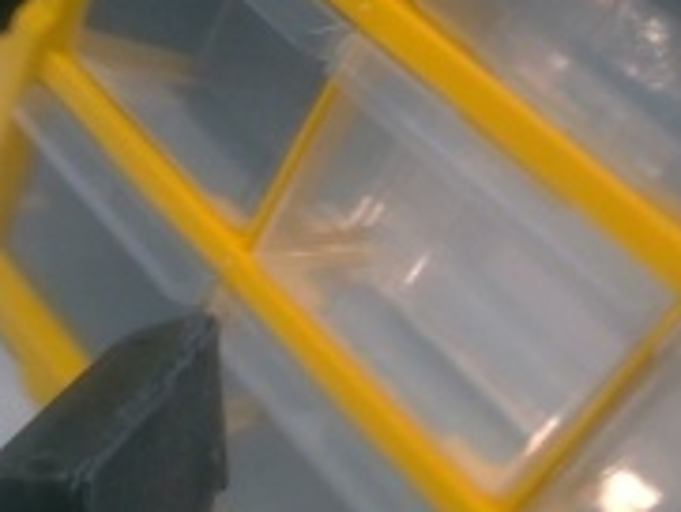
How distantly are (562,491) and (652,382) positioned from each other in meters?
0.041

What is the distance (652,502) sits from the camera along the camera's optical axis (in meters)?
0.202

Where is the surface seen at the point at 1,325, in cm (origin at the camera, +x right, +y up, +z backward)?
(-13.7, -2.9, -35.2)

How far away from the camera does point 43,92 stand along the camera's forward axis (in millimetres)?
329

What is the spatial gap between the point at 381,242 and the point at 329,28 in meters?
0.065

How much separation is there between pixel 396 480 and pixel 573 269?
0.283ft

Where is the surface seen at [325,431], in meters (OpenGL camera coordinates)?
(-0.004, -0.055, -0.256)

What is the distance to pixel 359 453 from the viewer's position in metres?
0.250

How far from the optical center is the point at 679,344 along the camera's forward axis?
188 millimetres

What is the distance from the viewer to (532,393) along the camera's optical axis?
0.222 m

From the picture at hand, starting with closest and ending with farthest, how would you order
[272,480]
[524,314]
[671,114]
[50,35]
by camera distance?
[671,114] < [524,314] < [272,480] < [50,35]

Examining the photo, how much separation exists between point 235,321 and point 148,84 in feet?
0.312

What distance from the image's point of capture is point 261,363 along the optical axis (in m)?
0.270

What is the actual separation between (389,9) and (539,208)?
72 mm

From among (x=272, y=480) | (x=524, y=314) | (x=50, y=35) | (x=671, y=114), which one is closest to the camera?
(x=671, y=114)

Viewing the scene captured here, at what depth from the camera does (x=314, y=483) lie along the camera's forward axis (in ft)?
0.902

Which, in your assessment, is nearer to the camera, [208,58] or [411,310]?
[411,310]

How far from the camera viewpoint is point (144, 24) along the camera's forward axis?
0.307 metres

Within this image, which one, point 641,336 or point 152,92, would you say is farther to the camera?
point 152,92

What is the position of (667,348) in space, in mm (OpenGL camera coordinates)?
(80, -22, -191)

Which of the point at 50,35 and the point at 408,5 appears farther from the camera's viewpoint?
the point at 50,35

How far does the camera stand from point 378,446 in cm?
24.5

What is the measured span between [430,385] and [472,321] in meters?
0.024
